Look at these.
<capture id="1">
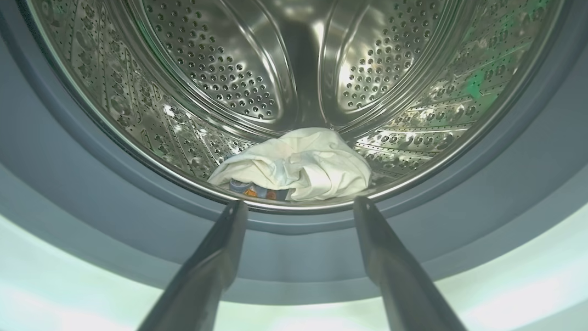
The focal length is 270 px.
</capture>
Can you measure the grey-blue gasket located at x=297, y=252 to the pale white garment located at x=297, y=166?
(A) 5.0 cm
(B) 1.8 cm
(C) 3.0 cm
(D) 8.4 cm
(D) 8.4 cm
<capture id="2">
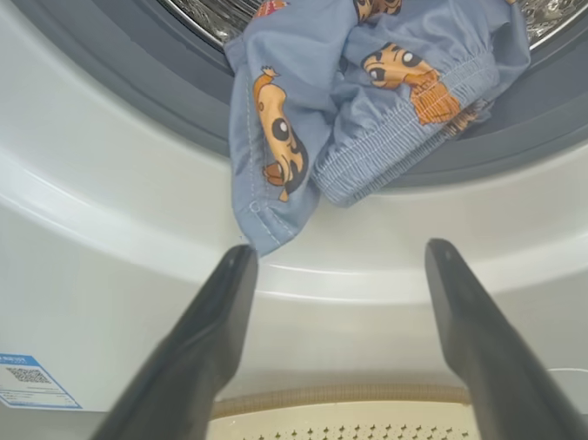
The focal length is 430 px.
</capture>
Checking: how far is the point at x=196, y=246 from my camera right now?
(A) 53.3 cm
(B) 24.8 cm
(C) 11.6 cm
(B) 24.8 cm
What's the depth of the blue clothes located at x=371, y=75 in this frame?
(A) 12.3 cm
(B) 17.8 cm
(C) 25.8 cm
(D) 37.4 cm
(B) 17.8 cm
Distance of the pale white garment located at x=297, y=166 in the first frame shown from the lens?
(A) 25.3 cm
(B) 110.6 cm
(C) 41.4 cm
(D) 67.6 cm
(A) 25.3 cm
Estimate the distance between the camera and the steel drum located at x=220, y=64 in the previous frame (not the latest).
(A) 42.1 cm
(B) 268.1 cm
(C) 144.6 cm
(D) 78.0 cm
(A) 42.1 cm
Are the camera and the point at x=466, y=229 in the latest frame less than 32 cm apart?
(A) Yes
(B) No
(A) Yes
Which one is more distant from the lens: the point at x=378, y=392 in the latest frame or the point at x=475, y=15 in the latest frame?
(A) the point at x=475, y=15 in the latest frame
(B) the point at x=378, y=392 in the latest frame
(B) the point at x=378, y=392 in the latest frame
